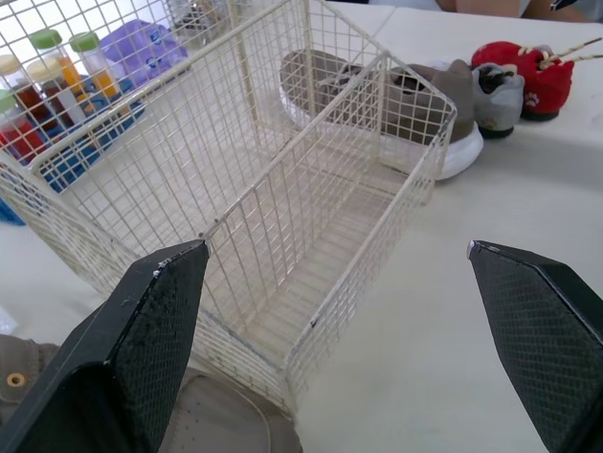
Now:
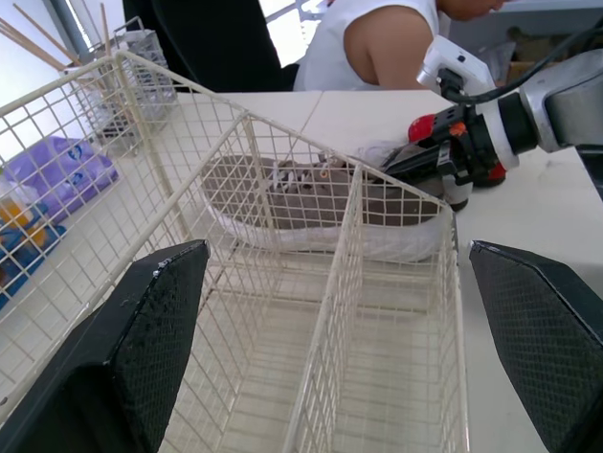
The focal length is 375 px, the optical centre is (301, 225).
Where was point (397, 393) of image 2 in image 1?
[405, 272]
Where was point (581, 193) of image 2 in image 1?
out of view
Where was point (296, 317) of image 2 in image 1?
[331, 204]
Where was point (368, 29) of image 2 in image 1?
out of view
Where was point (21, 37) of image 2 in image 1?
out of view
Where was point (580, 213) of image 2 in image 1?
out of view
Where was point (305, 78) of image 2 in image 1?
out of view
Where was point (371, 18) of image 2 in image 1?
out of view
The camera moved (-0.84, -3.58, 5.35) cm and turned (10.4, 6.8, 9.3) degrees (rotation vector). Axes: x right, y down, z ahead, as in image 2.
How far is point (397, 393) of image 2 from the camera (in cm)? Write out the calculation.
Match in image 1: (405, 272)
Lens distortion: small
Corrected for the turn = (405, 272) rotated by (-10.4, -6.8, -9.3) degrees = (373, 327)
Shift in y = 327 - 393 = -66 px
Pixels from centre = 327 - 225 = 102 px
Depth = (focal length * move down - pixels from centre * move ahead) / shift = (375 * (-3.58) - 102 * 5.35) / (-66) = (-1342.5 - 545.7) / (-66) = -1888.2 / (-66) = 28.6 cm
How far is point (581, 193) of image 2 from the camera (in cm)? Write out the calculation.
Match in image 1: out of view, so can't triangulate
Depth by eye ≈ 41.5 cm
